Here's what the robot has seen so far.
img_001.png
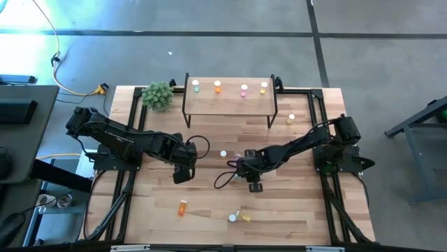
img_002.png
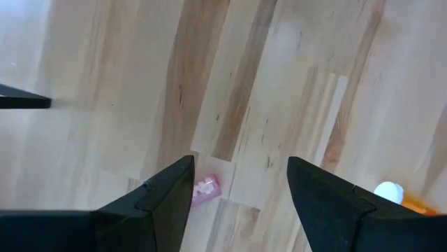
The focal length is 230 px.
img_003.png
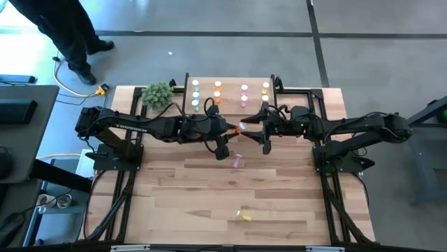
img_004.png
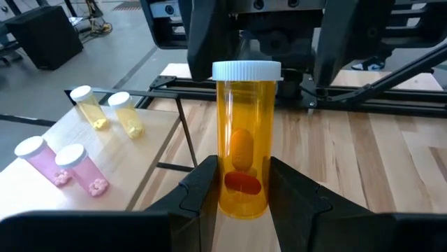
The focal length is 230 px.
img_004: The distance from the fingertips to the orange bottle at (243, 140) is 24 mm.
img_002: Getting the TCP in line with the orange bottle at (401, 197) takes 163 mm right and 84 mm down.
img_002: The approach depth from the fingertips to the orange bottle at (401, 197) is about 87 mm.
